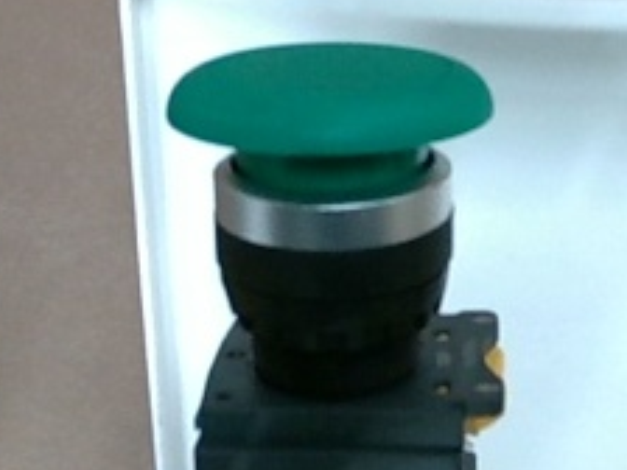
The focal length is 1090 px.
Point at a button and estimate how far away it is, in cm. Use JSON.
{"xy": [328, 99], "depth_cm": 12.5}
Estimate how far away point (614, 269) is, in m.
0.250
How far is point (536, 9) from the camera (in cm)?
21.0
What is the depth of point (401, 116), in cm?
12.2
